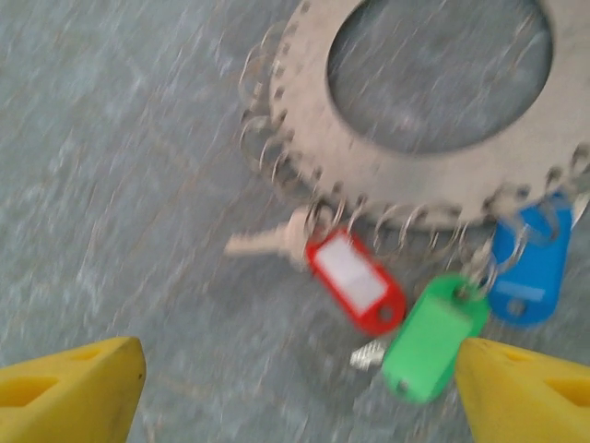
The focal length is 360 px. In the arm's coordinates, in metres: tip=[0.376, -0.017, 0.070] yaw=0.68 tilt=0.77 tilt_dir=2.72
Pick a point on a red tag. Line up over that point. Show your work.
Red tag: at (355, 281)
Going straight down, the gripper lands at: (355, 335)
Offset right in the picture ≈ 0.001 m
Offset up in the picture ≈ 0.021 m
Picture right, in the arm's axes = (cos(yaw), sin(yaw)) = (cos(0.68), sin(0.68)) = (0.778, 0.629)
Picture up, in the arm's axes = (-sin(yaw), cos(yaw)) = (-0.629, 0.778)
Move = offset right · picture right + offset up · picture up = 0.001 · (0.778, 0.629) + 0.021 · (-0.629, 0.778) = (-0.012, 0.017) m
Goal = tip + move = (0.376, -0.017) + (-0.012, 0.017) = (0.364, 0.000) m
Length of the move = √((-0.012)² + 0.017²) = 0.021 m
Lined up before the move (within 0.02 m)? 0.021 ≥ 0.02, so no
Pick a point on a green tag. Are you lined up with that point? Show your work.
Green tag: at (433, 337)
Going straight down, the gripper lands at: (355, 335)
Offset right in the picture ≈ 0.029 m
Offset up in the picture ≈ 0.001 m
Picture right, in the arm's axes = (cos(yaw), sin(yaw)) = (cos(0.68), sin(0.68)) = (0.778, 0.629)
Picture up, in the arm's axes = (-sin(yaw), cos(yaw)) = (-0.629, 0.778)
Move = offset right · picture right + offset up · picture up = 0.029 · (0.778, 0.629) + 0.001 · (-0.629, 0.778) = (0.022, 0.019) m
Goal = tip + move = (0.376, -0.017) + (0.022, 0.019) = (0.398, 0.002) m
Length of the move = √(0.022² + 0.019²) = 0.029 m
Lined up (within 0.02 m)? 0.029 ≥ 0.02, so no
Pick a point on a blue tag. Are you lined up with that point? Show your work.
Blue tag: at (530, 268)
Going straight down, the gripper lands at: (355, 335)
Offset right in the picture ≈ 0.062 m
Offset up in the picture ≈ 0.024 m
Picture right, in the arm's axes = (cos(yaw), sin(yaw)) = (cos(0.68), sin(0.68)) = (0.778, 0.629)
Picture up, in the arm's axes = (-sin(yaw), cos(yaw)) = (-0.629, 0.778)
Move = offset right · picture right + offset up · picture up = 0.062 · (0.778, 0.629) + 0.024 · (-0.629, 0.778) = (0.033, 0.058) m
Goal = tip + move = (0.376, -0.017) + (0.033, 0.058) = (0.409, 0.041) m
Length of the move = √(0.033² + 0.058²) = 0.067 m
Lined up (within 0.02 m)? 0.067 ≥ 0.02, so no
